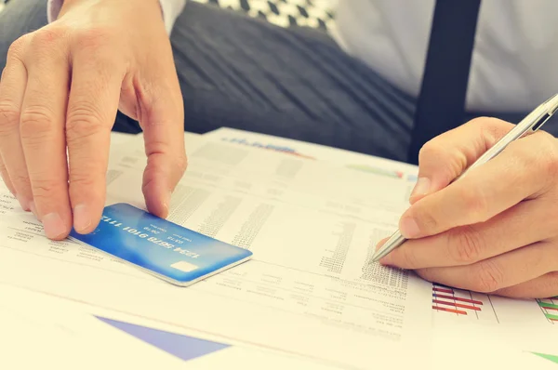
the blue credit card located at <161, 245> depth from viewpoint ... 14.2in
